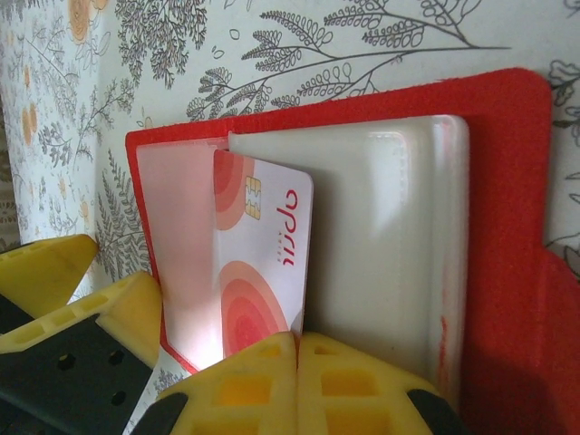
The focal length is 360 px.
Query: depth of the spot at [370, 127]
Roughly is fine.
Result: 7 cm
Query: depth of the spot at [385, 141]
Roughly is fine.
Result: 7 cm
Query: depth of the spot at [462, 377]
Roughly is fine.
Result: 7 cm
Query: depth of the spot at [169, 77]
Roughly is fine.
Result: 15 cm
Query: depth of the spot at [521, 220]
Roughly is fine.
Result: 6 cm
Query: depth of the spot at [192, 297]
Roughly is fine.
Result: 14 cm
